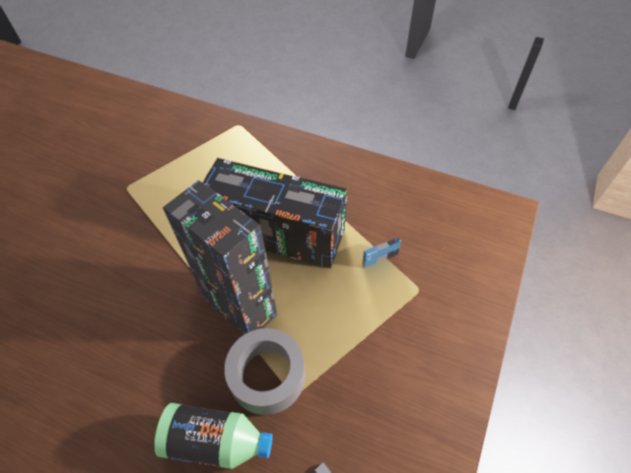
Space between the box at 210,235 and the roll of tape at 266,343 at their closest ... 6 mm
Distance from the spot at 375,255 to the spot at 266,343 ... 237 mm
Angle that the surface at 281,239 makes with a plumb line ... 0°
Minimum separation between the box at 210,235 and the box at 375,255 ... 173 mm
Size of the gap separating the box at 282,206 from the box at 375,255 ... 49 mm
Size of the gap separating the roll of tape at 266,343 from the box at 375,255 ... 190 mm
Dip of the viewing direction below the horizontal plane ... 56°
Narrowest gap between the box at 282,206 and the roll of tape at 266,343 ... 154 mm
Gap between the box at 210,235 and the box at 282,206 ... 67 mm
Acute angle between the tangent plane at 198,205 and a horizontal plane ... 0°
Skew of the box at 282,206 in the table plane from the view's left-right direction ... 18°
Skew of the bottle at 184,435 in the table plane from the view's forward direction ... 80°
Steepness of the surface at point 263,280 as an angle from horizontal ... 90°
